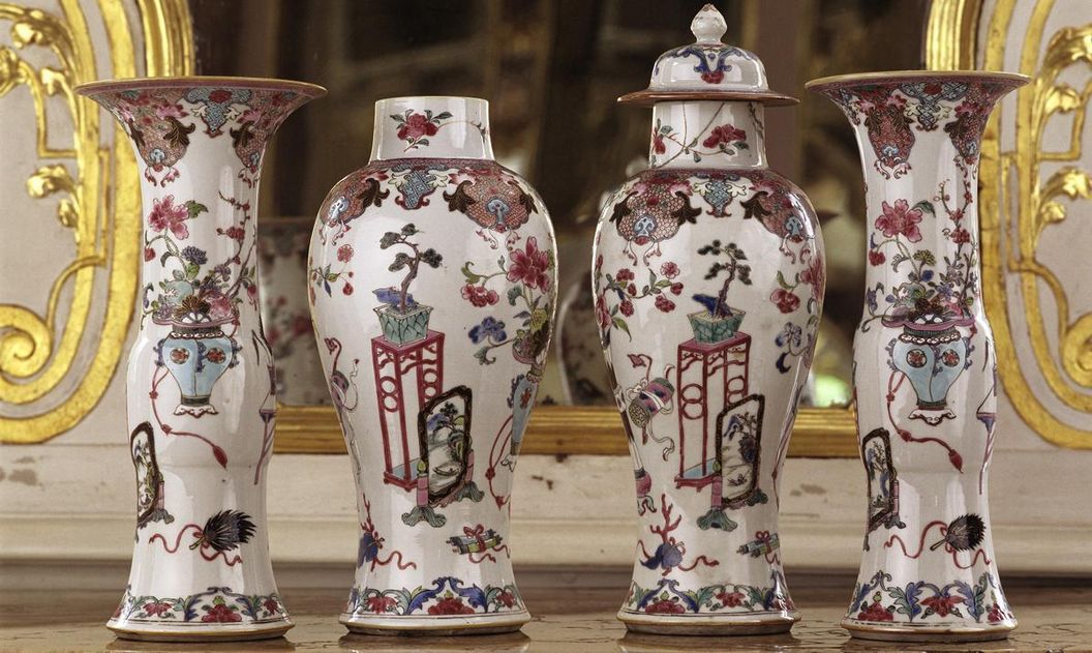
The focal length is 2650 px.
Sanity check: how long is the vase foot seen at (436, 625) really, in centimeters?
About 9.7cm

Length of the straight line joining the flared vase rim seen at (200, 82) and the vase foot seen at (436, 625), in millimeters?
About 307mm

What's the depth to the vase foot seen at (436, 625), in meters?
About 1.381m

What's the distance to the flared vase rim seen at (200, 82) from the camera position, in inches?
About 53.7in

